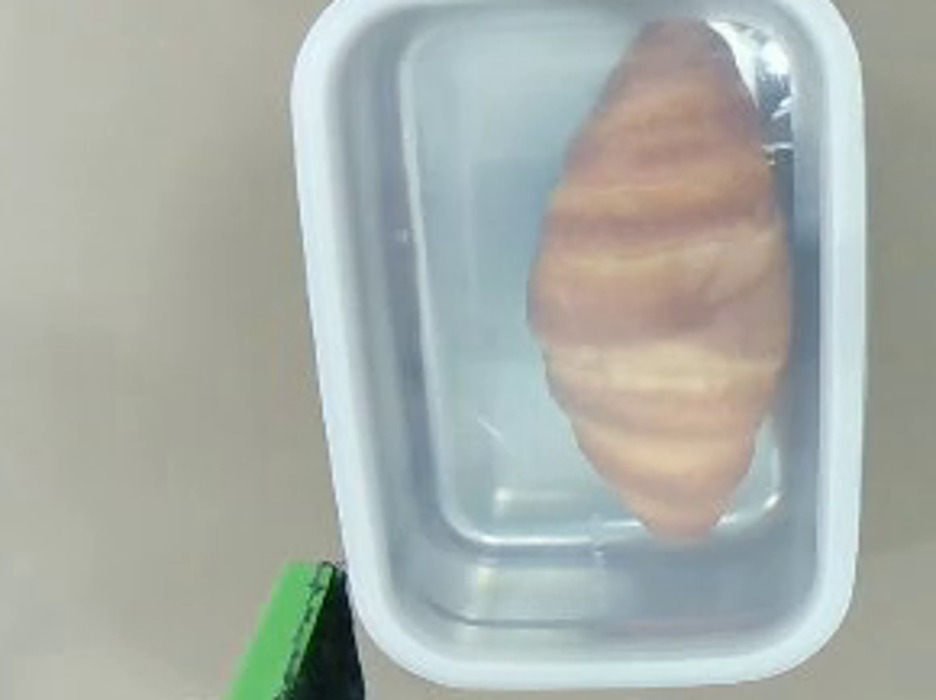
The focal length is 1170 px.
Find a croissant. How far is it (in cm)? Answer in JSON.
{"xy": [666, 250], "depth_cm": 29.1}
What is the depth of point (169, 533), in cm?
36.5
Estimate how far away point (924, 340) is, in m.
0.342
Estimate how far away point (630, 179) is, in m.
0.295
